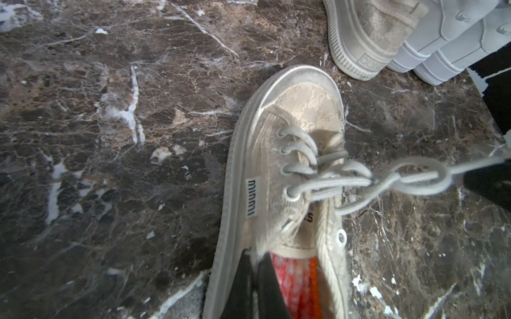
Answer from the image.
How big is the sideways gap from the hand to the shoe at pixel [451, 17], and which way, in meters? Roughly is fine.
0.24 meters to the right.

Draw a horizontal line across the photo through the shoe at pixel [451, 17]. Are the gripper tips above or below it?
Below.

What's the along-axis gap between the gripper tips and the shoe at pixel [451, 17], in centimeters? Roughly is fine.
20 centimeters.

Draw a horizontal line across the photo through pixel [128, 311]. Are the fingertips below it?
No.

